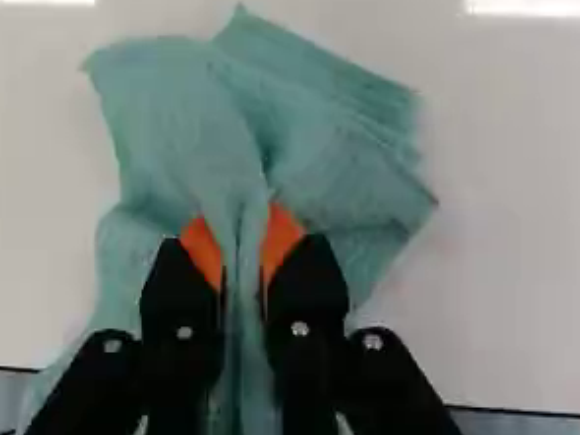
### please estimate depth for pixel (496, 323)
Pixel (496, 323) lies at roughly 249 millimeters from the camera.

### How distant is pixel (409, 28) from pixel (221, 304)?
Pixel (221, 304) and pixel (409, 28) are 194 millimeters apart.

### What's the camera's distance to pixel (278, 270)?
The distance from the camera to pixel (278, 270) is 131 millimeters.

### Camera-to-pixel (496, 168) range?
From the lens, pixel (496, 168) is about 250 millimeters away.

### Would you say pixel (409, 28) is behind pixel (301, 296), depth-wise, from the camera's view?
Yes.

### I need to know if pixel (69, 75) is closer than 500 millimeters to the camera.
Yes.

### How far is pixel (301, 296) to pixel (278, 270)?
Measured in 3D, the distance from pixel (301, 296) to pixel (278, 270) is 9 millimeters.

